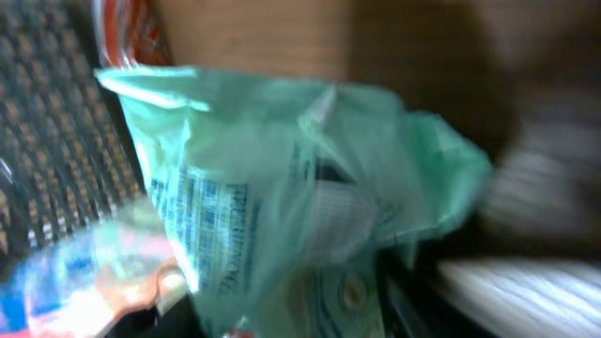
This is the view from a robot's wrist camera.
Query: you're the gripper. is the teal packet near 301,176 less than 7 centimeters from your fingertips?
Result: Yep
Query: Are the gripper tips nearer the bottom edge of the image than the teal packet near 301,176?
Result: Yep
